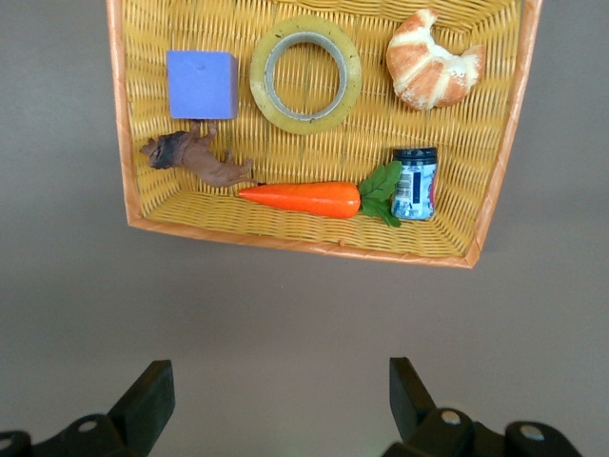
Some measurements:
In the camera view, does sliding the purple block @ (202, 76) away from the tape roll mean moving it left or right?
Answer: left
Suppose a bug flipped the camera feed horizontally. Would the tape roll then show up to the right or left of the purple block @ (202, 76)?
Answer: left
